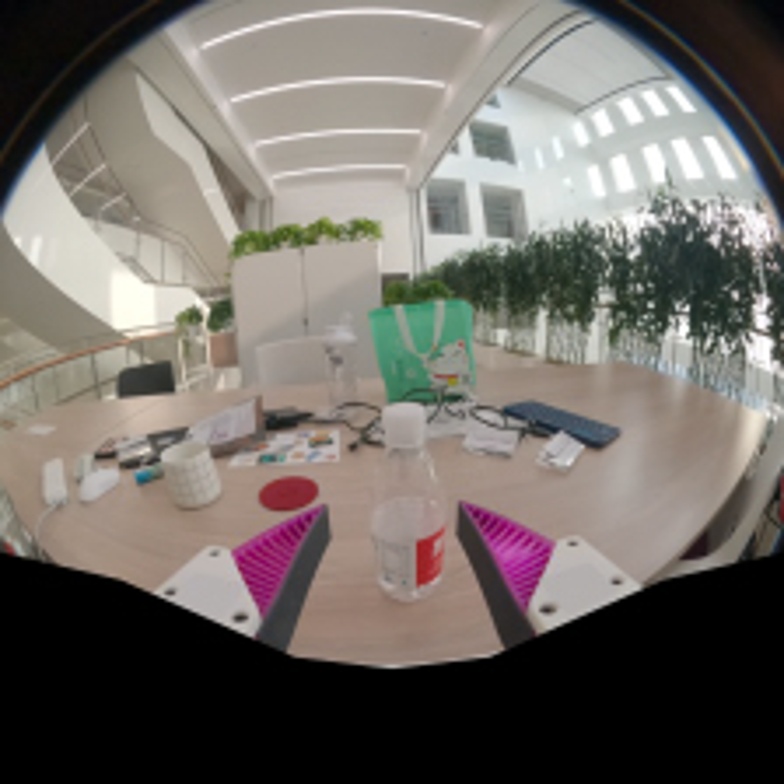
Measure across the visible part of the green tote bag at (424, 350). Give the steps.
Real span: about 23.6 cm
Edge pixels: (376, 356), (470, 346)
Span in pixels = sqrt((470 - 376)^2 + (356 - 346)^2) = 95 px
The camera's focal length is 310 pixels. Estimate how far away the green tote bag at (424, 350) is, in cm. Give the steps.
Depth = focal length * real span / span in pixels = 310 * 23.6 / 95 = 77.0 cm
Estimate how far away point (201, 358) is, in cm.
308.0
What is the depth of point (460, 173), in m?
5.729
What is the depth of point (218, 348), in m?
2.905
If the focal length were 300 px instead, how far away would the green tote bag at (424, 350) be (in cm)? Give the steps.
Depth = focal length * real span / span in pixels = 300 * 23.6 / 95 = 74.5 cm
